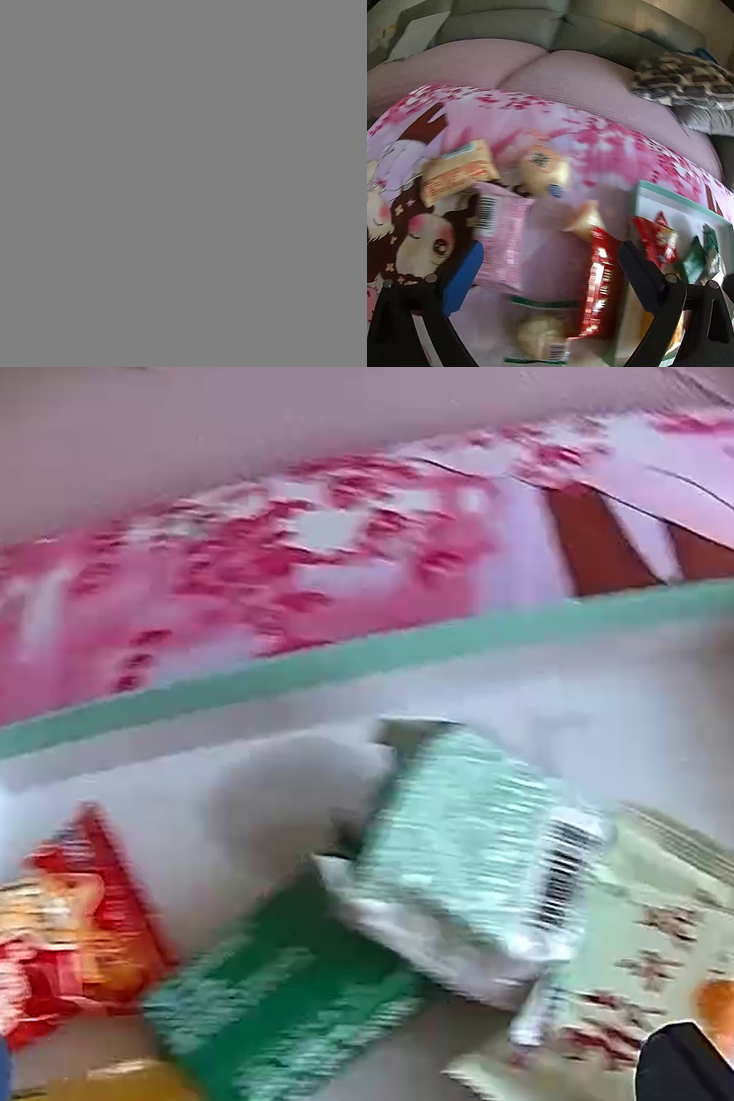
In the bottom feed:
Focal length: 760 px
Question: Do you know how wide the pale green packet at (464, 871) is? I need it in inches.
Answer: 2.1

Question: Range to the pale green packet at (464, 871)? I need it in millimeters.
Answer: 164

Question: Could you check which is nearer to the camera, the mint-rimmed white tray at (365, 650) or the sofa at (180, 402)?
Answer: mint-rimmed white tray

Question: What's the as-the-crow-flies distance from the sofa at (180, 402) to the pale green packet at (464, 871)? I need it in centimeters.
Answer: 35.9

